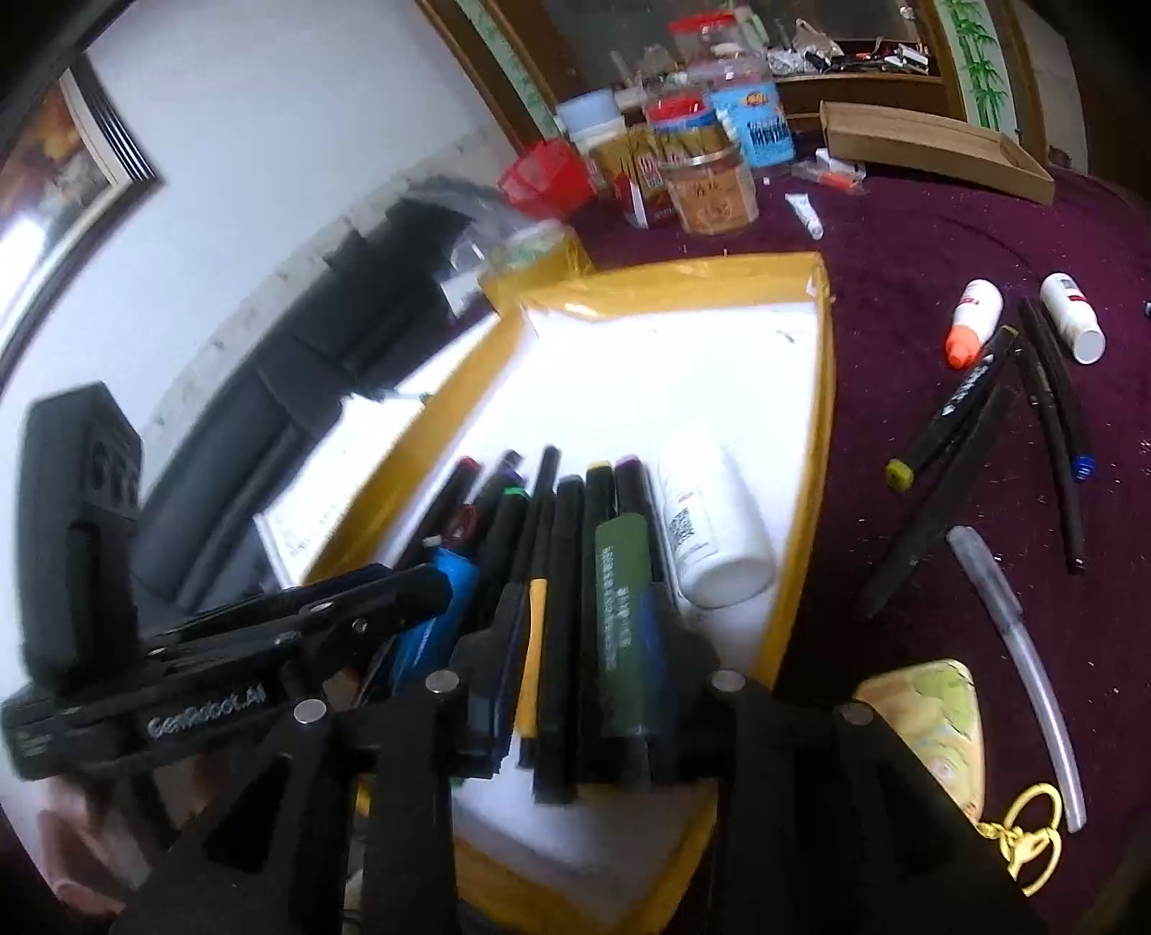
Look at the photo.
To fit around the white bottle at <713, 523>, the fingers should spread 1.3 inches.
The white bottle at <713, 523> has a depth from the camera of 5.3 inches.
A straight line from the white bottle at <713, 523> to the white tube at <801, 203> would be 15.0 inches long.
The camera depth at the white tube at <801, 203> is 12.7 inches.
